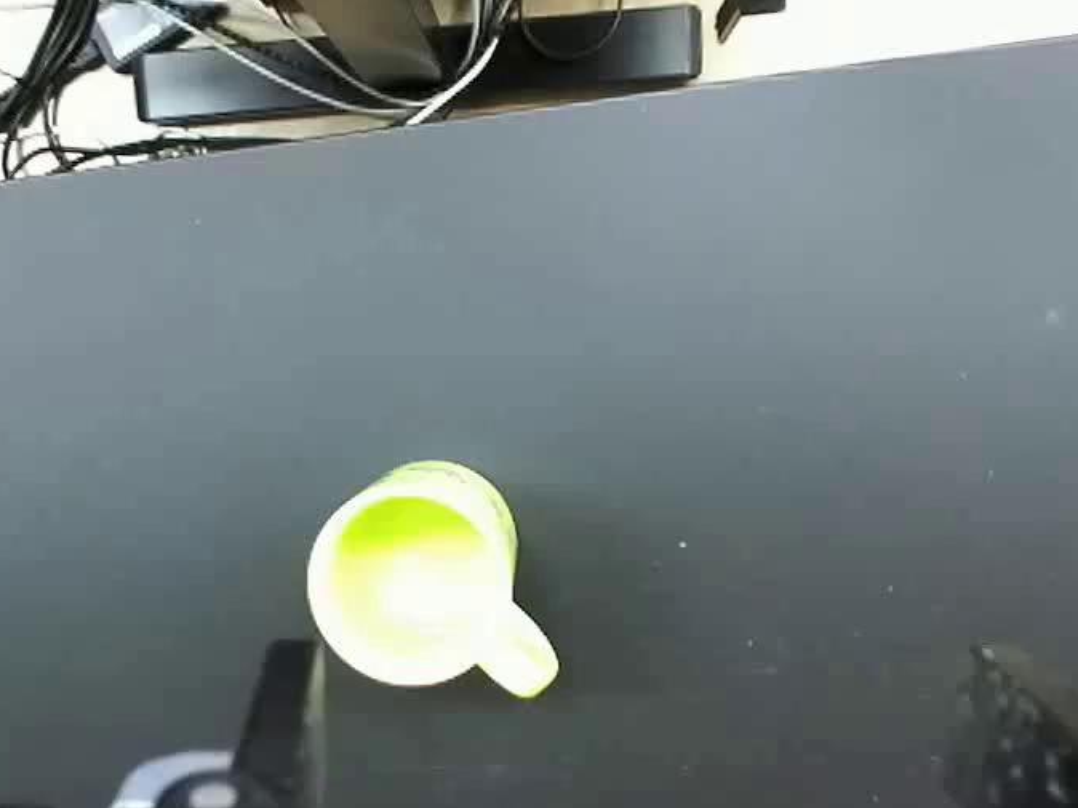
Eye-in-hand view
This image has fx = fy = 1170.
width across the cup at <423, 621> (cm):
8.7
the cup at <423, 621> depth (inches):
22.9
